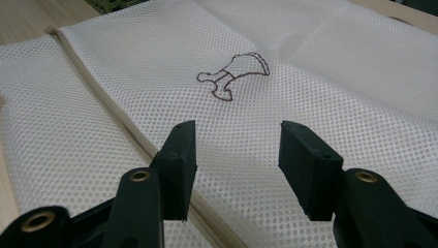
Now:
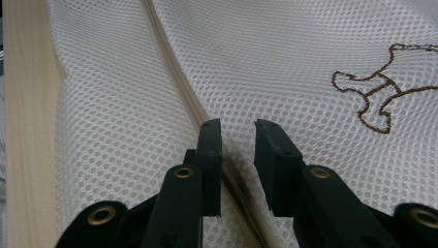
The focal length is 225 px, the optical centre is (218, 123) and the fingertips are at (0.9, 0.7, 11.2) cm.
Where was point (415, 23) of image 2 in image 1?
[243, 42]
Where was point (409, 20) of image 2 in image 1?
[240, 41]
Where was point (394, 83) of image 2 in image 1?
[230, 73]
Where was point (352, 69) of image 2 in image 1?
[208, 70]
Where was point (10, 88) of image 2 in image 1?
out of view
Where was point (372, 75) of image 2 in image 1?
[219, 71]
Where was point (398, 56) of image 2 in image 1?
[235, 60]
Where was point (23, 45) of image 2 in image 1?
out of view
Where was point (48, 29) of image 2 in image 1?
out of view
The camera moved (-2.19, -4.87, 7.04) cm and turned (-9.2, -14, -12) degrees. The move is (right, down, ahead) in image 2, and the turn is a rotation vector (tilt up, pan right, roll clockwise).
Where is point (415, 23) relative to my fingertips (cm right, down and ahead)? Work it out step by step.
In image 1: (243, 42)
Lens distortion: small
Without the rotation = (243, 42) rotated by (9.2, 14, 12) degrees = (329, 5)
Parallax in x = 329 - 415 = -86 px
Pixels from centre = 329 - 218 = 111 px
Depth = (focal length * move right - pixels from centre * move ahead) / parallax = (225 * (-2.19) - 111 * 7.04) / (-86) = (-492.75 - 781.44) / (-86) = -1274.19 / (-86) = 14.8 cm
Right of the camera ~ 13.1 cm
Down from the camera ~ -6.7 cm
Offset = (right, down, depth) - fingertips = (13.1, -6.7, 14.8) - (0.9, 0.7, 11.2) = (12.2, -7.4, 3.6) cm
Between the fingers? no
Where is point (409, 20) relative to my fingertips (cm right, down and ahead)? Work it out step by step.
In image 1: (240, 41)
Lens distortion: small
Without the rotation = (240, 41) rotated by (9.2, 14, 12) degrees = (326, 4)
Parallax in x = 326 - 409 = -83 px
Pixels from centre = 326 - 218 = 108 px
Depth = (focal length * move right - pixels from centre * move ahead) / parallax = (225 * (-2.19) - 108 * 7.04) / (-83) = (-492.75 - 760.32) / (-83) = -1253.07 / (-83) = 15.1 cm
Right of the camera = (x - centre x) * depth / focal length = (409 - 218) * 15.1 / 225 = 12.8 cm
Down from the camera = (y - centre y) * depth / focal length = (20 - 123) * 15.1 / 225 = -6.9 cm
Offset = (right, down, depth) - fingertips = (12.8, -6.9, 15.1) - (0.9, 0.7, 11.2) = (11.9, -7.6, 3.9) cm
Between the fingers? no
